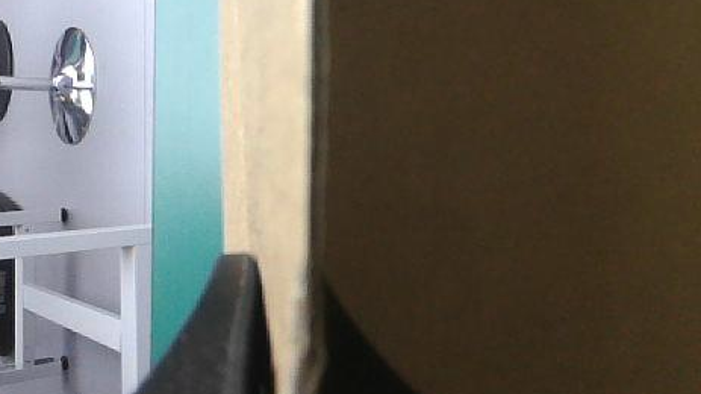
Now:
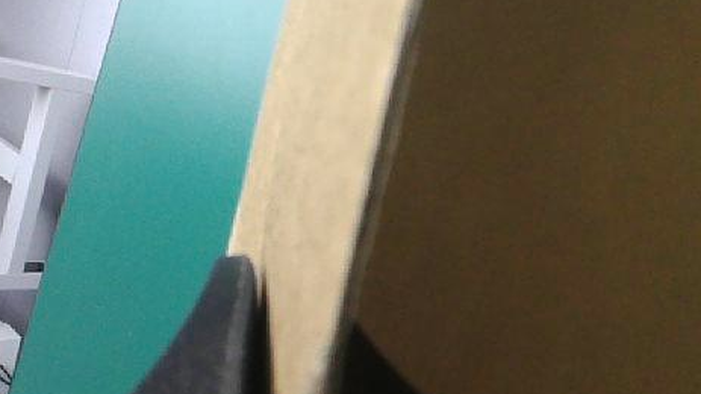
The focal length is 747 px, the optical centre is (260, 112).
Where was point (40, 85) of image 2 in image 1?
[123, 246]
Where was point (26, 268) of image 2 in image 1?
out of view
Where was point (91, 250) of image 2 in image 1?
hidden
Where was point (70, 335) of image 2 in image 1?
out of view
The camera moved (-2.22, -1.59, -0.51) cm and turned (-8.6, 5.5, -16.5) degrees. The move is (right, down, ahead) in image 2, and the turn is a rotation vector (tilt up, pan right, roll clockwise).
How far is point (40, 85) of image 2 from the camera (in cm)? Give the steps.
Same point in image 1: (123, 246)
Lens distortion: small
Without the rotation = (123, 246) rotated by (8.6, -5.5, 16.5) degrees = (33, 81)
Parallax in x = 33 - 40 = -7 px, too small to triangulate
Depth by eye ≈ 244.5 cm
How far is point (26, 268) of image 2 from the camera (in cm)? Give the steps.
Same point in image 1: out of view, so can't triangulate
Depth by eye ≈ 261.7 cm
